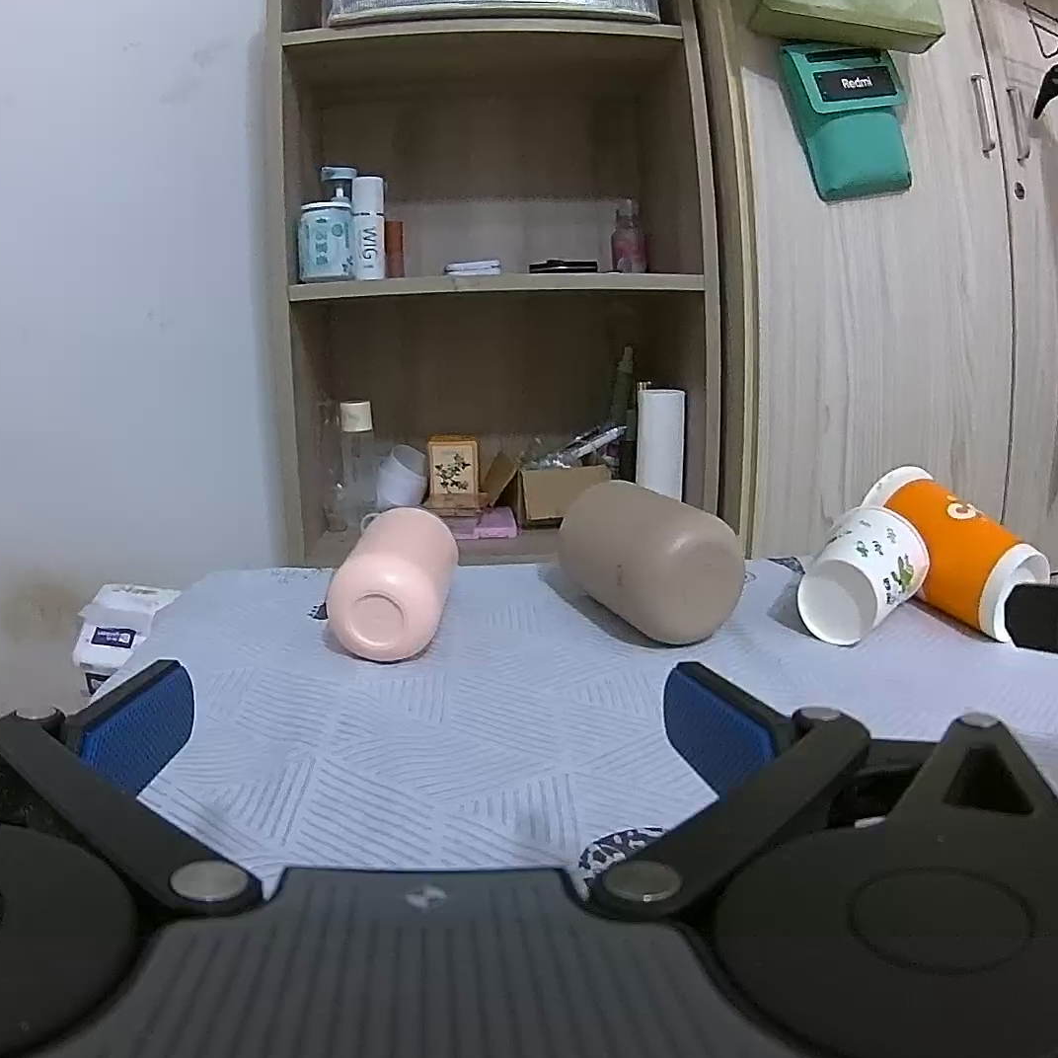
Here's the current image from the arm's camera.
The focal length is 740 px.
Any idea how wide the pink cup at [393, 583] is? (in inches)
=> Width-wise, the pink cup at [393, 583] comes in at 2.3 in.
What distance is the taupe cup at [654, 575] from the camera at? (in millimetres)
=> In camera coordinates, the taupe cup at [654, 575] has a depth of 376 mm.
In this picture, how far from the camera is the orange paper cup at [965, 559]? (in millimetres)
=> The estimated depth of the orange paper cup at [965, 559] from the camera is 362 mm.
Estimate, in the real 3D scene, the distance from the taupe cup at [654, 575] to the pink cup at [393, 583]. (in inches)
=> The distance of the taupe cup at [654, 575] from the pink cup at [393, 583] is about 5.4 in.
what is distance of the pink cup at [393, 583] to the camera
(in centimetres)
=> The range from the camera to the pink cup at [393, 583] is 37.3 cm.
